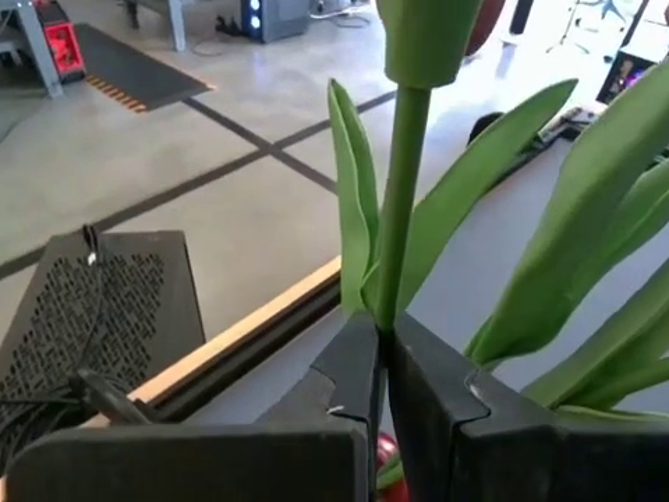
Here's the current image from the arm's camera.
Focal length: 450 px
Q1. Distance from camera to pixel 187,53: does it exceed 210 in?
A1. no

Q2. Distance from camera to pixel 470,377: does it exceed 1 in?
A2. yes

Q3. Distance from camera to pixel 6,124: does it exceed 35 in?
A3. yes

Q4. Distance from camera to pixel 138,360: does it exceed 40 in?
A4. no

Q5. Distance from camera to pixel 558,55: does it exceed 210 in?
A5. no

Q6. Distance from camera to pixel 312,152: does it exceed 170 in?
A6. no

